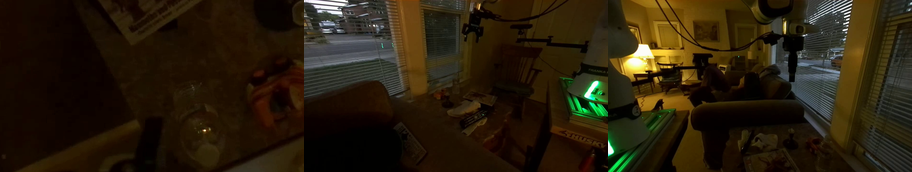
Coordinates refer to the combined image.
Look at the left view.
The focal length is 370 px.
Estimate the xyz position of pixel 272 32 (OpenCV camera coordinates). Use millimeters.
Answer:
(200, -89, 602)

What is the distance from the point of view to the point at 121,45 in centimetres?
60.3

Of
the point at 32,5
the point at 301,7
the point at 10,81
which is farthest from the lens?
the point at 10,81

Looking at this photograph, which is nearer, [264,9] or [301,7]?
[301,7]

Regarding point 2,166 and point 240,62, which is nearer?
point 240,62

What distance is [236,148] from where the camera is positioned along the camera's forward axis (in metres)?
0.68

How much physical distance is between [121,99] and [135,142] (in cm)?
15.2

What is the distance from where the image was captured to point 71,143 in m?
1.29

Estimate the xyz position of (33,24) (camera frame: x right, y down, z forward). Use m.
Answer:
(-0.339, -0.179, 1.140)

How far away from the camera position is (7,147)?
1.29 metres

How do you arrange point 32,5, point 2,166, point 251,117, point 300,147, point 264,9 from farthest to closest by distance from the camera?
point 2,166 > point 32,5 > point 300,147 > point 251,117 > point 264,9

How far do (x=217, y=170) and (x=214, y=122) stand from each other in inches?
10.98

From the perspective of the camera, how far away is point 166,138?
669 millimetres

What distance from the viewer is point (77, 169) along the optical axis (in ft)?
3.83

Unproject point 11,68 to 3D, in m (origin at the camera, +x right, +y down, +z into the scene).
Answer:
(-0.419, -0.051, 1.188)

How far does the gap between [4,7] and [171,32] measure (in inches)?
27.76

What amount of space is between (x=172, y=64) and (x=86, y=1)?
6.49 inches

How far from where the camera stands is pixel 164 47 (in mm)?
605

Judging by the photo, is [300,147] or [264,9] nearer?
[264,9]

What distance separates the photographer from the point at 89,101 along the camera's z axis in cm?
123.0

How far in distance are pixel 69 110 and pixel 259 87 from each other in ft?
2.55

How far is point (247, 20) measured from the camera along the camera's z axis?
593mm

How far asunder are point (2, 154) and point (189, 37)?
36.83 inches
